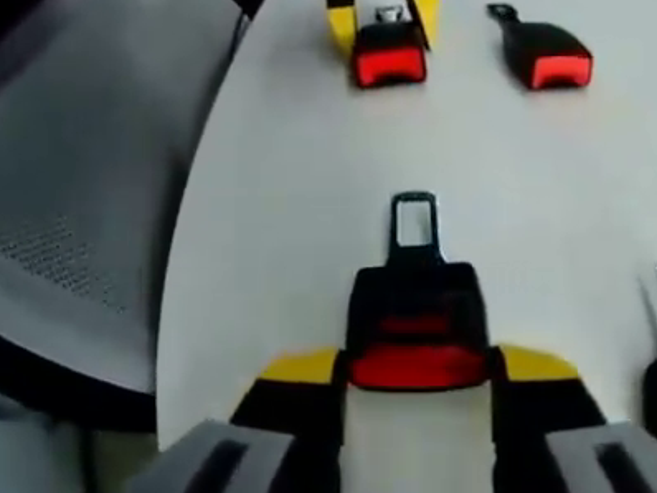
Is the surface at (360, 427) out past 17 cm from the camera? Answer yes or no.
No
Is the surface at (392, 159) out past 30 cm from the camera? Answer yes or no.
No
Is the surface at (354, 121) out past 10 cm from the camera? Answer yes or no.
Yes
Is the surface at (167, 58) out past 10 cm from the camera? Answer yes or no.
Yes
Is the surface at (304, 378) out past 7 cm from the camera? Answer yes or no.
Yes
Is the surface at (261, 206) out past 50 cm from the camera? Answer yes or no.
No
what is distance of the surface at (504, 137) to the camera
Roughly 17.0 cm
